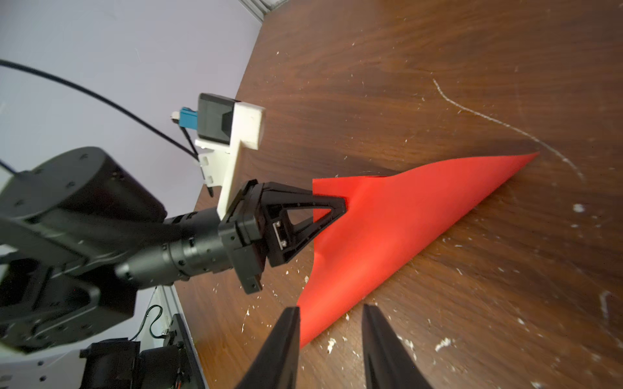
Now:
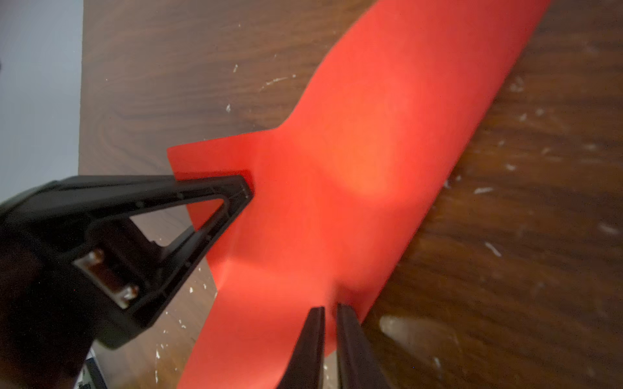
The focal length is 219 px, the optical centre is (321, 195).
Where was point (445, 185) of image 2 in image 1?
[442, 239]
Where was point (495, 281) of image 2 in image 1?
[458, 286]
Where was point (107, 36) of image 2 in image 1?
hidden
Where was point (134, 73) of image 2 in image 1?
[270, 136]
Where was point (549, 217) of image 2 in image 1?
[482, 261]
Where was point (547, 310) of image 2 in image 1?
[477, 301]
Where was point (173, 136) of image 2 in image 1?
[291, 180]
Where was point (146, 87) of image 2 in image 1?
[277, 147]
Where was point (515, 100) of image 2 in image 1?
[475, 211]
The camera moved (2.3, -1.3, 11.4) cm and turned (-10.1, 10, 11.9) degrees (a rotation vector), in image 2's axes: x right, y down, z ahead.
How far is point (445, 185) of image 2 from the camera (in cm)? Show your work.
Same point in image 1: (442, 239)
Lens distortion: small
Without the rotation = (442, 239) rotated by (10.1, -10, -11.9) degrees = (397, 178)
Shift in x = 397 - 445 = -48 px
Pixels from centre = 397 - 321 = 76 px
Depth = (focal length * move right - pixels from centre * move ahead) / shift = (219 * 2.3 - 76 * 11.4) / (-48) = (503.7 - 866.4) / (-48) = -362.7 / (-48) = 7.6 cm
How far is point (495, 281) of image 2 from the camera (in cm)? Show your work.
Same point in image 1: (458, 286)
Lens distortion: small
Without the rotation = (458, 286) rotated by (10.1, -10, -11.9) degrees = (415, 216)
Shift in x = 415 - 495 = -80 px
Pixels from centre = 415 - 321 = 94 px
Depth = (focal length * move right - pixels from centre * move ahead) / shift = (219 * 2.3 - 94 * 11.4) / (-80) = (503.7 - 1071.6) / (-80) = -567.9 / (-80) = 7.1 cm
